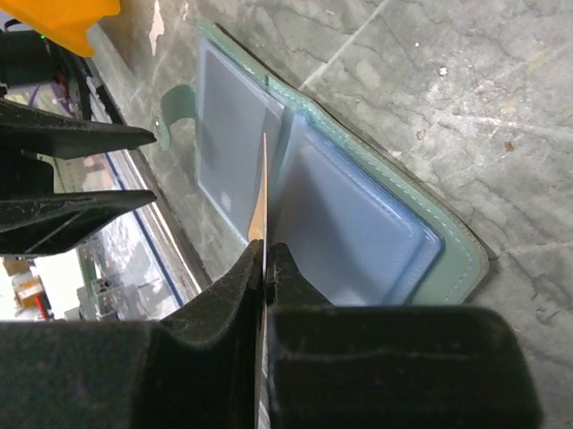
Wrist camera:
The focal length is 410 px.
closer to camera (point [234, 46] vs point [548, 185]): point [548, 185]
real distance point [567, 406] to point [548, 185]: 2.3 inches
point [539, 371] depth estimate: 4.2 inches
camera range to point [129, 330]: 1.4 inches
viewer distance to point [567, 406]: 4.1 inches
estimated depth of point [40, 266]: 102.2 inches
